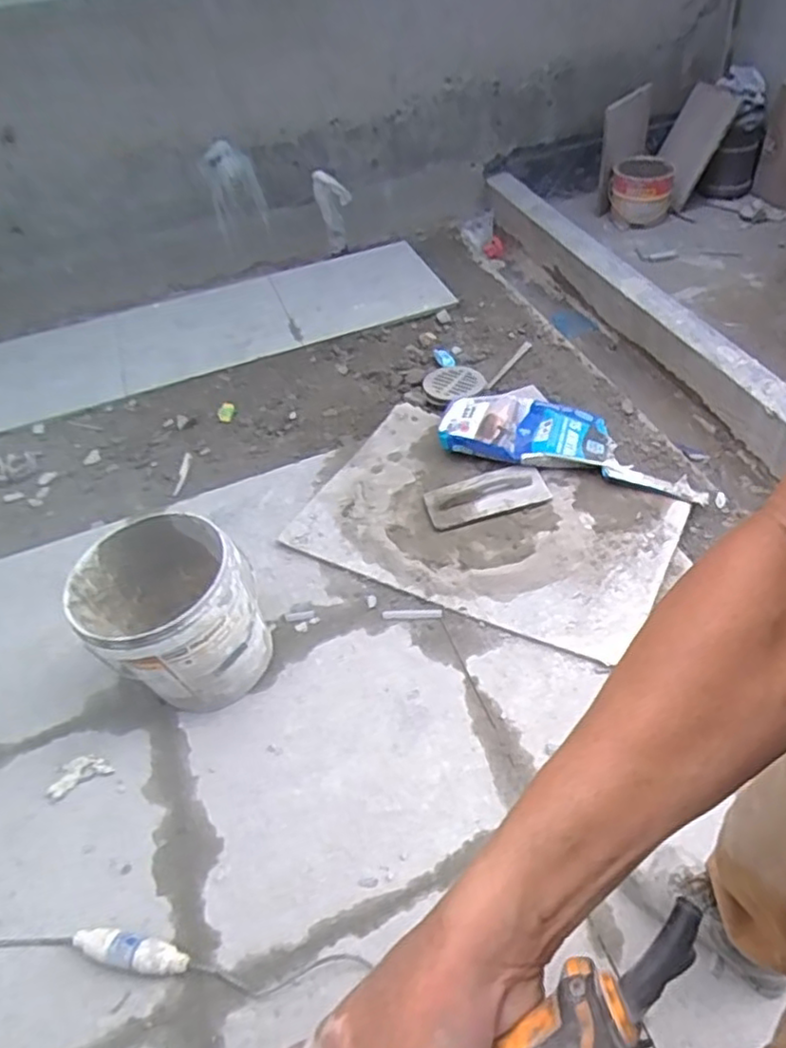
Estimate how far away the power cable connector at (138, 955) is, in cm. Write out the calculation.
Endpoints: (71, 938), (189, 965)
Physical span ~ 19.3 cm
Apparent span = sqrt((189 - 71)**2 + (965 - 938)**2) = 121 px
Focal length ~ 660 px
Depth = focal length * physical span / apparent span = 660 * 19.3 / 121 = 105.3 cm
